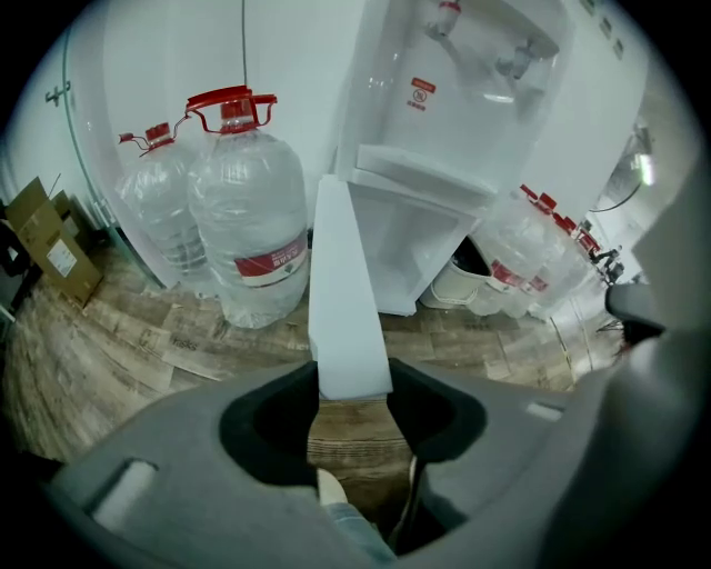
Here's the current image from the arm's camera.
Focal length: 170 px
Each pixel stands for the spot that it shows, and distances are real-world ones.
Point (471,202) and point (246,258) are 16.7 inches apart.
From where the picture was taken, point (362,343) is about 3.9 inches away.
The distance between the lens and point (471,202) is 9.1 inches.
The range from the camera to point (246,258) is 11.8 inches.
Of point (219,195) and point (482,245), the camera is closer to point (219,195).
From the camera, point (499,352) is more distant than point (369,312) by 16.1 inches.
